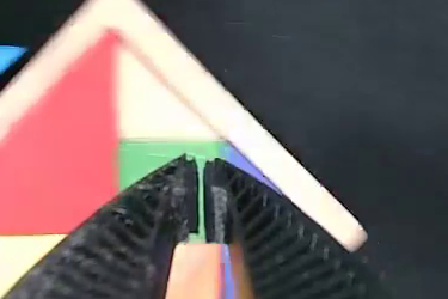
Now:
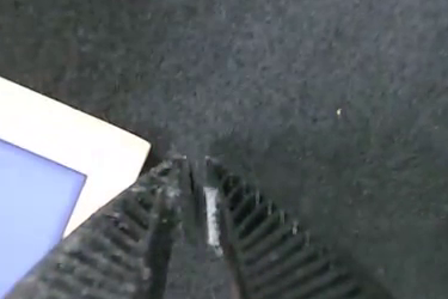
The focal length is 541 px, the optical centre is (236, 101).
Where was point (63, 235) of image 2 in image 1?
hidden
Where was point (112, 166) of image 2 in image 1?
[335, 227]
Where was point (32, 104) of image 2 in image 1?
[302, 173]
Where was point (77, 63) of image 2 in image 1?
[332, 154]
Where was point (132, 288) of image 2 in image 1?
on the gripper
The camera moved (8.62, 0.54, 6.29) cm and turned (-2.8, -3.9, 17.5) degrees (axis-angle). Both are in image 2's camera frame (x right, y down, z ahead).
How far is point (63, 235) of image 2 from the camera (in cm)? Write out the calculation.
In image 1: hidden, so can't triangulate
Depth ~ 12.6 cm
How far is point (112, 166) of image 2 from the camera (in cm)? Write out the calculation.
In image 1: (335, 227)
Lens distortion: small
Corrected for the turn = (335, 227) rotated by (2.8, 3.9, -17.5) degrees = (402, 160)
Shift in x = 402 - 112 = 290 px
Pixels from centre = 402 - 236 = 166 px
Depth = (focal length * move right - pixels from centre * move ahead) / shift = (541 * 8.62 - 166 * 6.29) / 290 = (4663.42 - 1044.14) / 290 = 3619.28 / 290 = 12.5 cm
